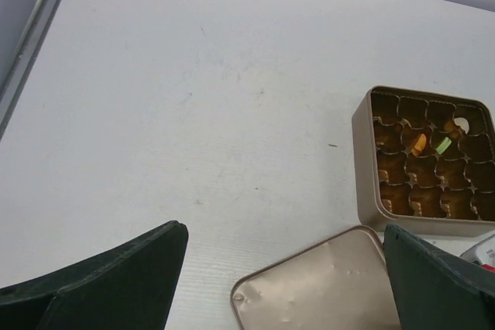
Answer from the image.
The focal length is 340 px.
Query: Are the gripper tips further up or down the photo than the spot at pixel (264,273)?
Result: The gripper tips are further up in the photo.
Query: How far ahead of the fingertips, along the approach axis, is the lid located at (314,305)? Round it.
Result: The lid located at (314,305) is 6 centimetres ahead.
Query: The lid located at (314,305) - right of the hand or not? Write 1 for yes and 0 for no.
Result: 1
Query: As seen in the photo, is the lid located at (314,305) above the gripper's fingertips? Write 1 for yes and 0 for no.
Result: 0.
